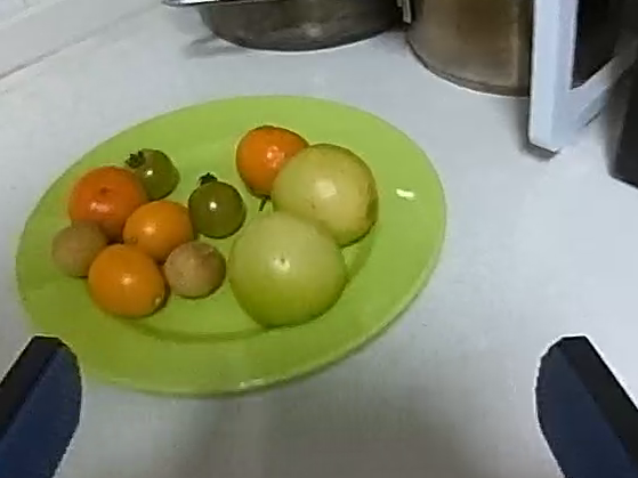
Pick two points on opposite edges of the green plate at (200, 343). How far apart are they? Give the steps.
Real span ~ 21.4 cm
Opposite edges: (21, 295), (443, 196)
Span in the image = sqrt((443 - 21)**2 + (295 - 196)**2) = 433 px
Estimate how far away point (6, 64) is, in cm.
56.0
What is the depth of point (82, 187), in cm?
34.9
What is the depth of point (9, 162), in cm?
45.2
